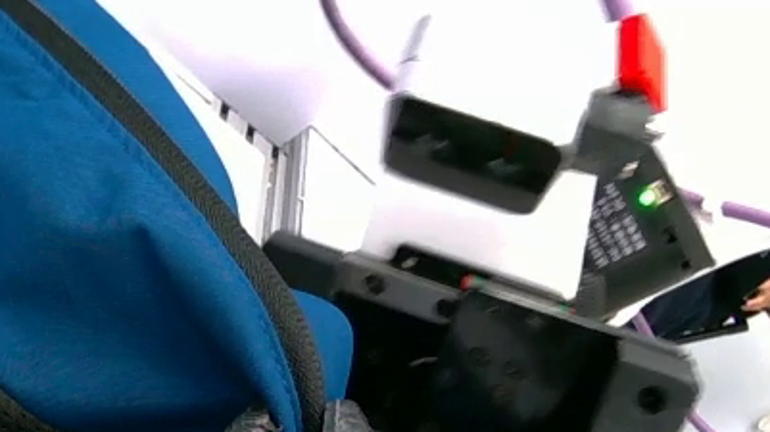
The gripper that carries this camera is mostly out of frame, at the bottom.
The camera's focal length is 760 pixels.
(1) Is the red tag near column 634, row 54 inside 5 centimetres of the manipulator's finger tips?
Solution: No.
